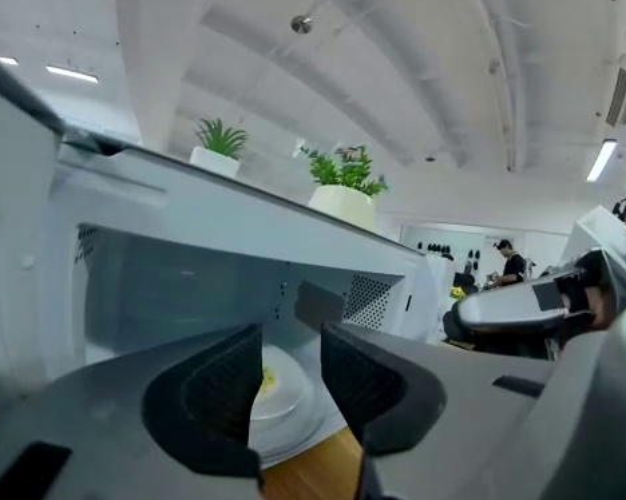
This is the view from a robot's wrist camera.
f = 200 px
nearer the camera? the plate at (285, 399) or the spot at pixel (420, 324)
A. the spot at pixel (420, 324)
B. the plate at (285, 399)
B. the plate at (285, 399)
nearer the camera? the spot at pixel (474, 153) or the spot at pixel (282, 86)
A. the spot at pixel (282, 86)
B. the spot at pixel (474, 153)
A. the spot at pixel (282, 86)
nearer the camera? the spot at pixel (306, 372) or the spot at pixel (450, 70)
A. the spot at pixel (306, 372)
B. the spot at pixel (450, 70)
A. the spot at pixel (306, 372)
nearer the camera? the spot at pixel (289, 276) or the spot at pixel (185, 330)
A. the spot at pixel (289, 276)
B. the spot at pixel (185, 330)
B. the spot at pixel (185, 330)
